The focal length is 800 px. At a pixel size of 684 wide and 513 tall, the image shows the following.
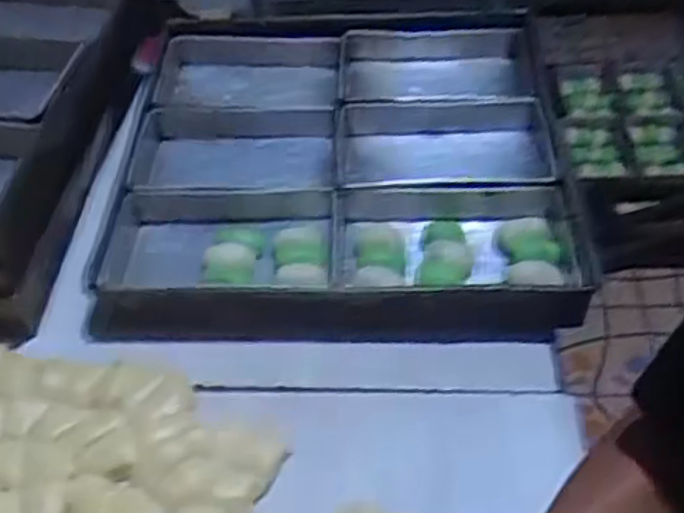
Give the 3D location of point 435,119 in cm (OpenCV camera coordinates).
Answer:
(10.2, -15.0, 88.7)

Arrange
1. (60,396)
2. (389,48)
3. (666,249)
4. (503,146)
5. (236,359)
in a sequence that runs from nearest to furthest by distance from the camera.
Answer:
(60,396) < (236,359) < (503,146) < (389,48) < (666,249)

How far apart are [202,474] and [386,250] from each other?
0.292 metres

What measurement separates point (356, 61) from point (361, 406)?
0.501m

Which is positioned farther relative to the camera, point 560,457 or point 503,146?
point 503,146

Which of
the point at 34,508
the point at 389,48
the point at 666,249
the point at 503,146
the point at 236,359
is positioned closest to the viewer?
the point at 34,508

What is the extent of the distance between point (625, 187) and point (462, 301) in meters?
1.256

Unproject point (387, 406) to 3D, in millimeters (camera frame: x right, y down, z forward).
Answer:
(38, 125, 665)

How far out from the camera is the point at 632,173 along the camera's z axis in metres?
1.805

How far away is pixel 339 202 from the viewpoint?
78.8cm

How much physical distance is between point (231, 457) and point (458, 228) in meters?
0.323

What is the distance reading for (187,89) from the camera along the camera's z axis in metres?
0.992

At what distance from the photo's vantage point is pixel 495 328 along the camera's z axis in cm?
70.5

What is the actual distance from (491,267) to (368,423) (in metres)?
0.204

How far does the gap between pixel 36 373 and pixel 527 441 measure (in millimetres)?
416

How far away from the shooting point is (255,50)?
3.207 feet

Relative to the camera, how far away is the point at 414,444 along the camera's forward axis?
0.642 metres

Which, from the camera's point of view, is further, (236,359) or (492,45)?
(492,45)

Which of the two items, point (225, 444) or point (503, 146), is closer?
point (225, 444)

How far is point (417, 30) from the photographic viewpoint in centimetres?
101.4

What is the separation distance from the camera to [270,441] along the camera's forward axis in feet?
2.068

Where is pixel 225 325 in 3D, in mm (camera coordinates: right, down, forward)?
(-104, 62, 706)

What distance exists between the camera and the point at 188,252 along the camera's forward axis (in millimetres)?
783
